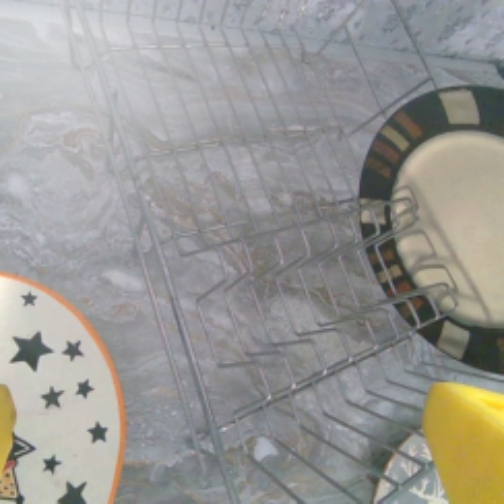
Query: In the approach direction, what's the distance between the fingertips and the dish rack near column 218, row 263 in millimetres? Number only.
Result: 262
